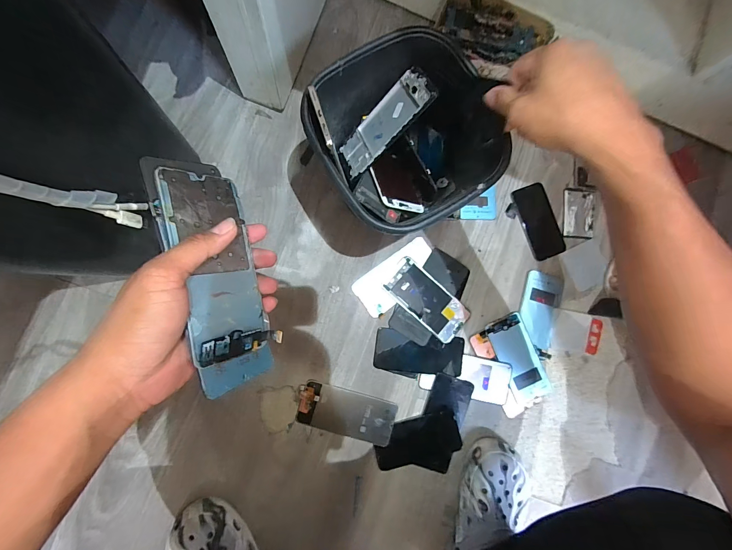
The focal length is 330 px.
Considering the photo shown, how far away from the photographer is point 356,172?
459 millimetres

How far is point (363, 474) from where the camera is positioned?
1.773 feet

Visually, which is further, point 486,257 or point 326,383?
point 486,257

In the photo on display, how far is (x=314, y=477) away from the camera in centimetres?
52.5

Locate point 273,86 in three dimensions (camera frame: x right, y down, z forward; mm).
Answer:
(-141, -287, 497)

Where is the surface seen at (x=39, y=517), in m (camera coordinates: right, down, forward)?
(-0.176, 0.131, 0.177)

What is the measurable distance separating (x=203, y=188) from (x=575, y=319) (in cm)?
63.5

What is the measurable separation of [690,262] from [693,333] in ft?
0.175

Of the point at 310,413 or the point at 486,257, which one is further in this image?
the point at 486,257

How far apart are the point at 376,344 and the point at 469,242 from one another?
252 mm

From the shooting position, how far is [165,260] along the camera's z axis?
0.214 meters

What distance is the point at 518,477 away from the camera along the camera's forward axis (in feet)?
1.738

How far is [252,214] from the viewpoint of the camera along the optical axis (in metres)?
0.557

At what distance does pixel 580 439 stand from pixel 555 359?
149mm

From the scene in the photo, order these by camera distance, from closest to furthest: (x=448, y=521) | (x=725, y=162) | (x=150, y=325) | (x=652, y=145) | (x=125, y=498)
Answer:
(x=150, y=325)
(x=652, y=145)
(x=125, y=498)
(x=448, y=521)
(x=725, y=162)

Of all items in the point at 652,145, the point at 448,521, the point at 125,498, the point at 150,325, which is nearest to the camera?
the point at 150,325

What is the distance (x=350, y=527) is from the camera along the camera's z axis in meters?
0.530

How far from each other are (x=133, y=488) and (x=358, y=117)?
0.648 meters

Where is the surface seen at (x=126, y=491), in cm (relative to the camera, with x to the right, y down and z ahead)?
(-36.1, 32.5, 49.1)

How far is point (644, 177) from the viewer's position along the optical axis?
0.786ft

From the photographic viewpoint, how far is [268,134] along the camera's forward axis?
1.865 feet

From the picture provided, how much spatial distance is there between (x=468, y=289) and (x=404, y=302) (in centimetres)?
12.3

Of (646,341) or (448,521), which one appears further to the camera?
(448,521)
